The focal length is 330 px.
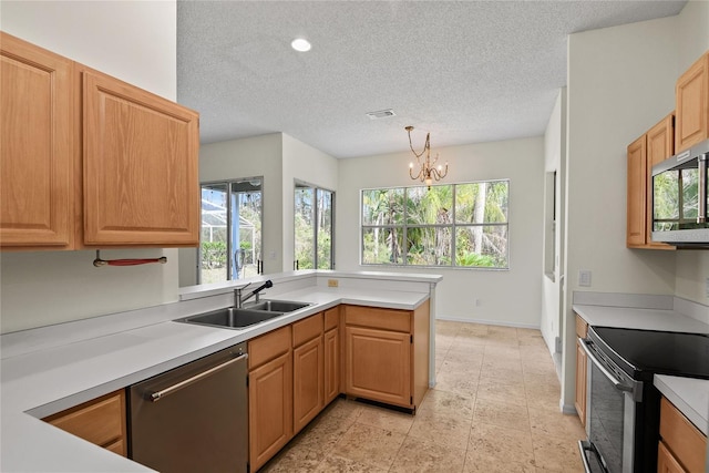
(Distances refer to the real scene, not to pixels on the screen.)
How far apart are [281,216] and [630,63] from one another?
4.13 meters

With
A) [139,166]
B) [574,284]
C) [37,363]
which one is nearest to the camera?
[37,363]

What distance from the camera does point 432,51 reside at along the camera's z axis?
2775 millimetres

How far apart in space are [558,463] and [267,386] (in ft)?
6.18

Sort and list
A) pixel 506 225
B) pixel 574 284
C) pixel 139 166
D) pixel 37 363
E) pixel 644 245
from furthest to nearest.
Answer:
1. pixel 506 225
2. pixel 574 284
3. pixel 644 245
4. pixel 139 166
5. pixel 37 363

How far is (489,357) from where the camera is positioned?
3957 millimetres

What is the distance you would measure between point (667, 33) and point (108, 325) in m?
4.02

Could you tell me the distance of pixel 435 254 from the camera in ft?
19.5

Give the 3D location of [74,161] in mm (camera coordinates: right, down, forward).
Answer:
(-1145, -308, 1367)

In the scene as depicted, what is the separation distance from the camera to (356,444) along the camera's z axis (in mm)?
2279

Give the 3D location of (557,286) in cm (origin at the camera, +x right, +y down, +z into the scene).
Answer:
(219, 54, 360)

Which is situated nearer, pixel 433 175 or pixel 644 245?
pixel 644 245

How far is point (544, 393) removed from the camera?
9.96 ft

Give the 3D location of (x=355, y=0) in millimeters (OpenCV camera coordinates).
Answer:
(4, -1551, 2195)

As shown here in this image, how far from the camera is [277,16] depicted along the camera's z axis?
92.7 inches

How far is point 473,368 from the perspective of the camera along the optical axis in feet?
11.9

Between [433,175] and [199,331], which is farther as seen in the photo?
[433,175]

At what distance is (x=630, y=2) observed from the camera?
2.22 m

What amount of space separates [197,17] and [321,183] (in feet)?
12.4

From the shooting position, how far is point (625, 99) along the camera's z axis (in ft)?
8.02

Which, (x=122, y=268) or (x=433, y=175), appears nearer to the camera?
(x=122, y=268)

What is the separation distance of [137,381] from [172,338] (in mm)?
406

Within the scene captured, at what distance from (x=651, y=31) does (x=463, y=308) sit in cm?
420
